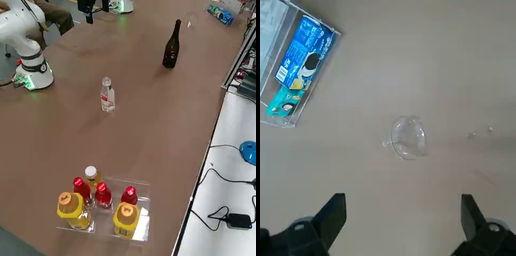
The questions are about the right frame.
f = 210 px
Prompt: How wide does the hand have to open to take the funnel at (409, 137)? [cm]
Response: About 10.9 cm across.

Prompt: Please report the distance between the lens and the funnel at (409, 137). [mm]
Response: The camera is 569 mm from the funnel at (409, 137).

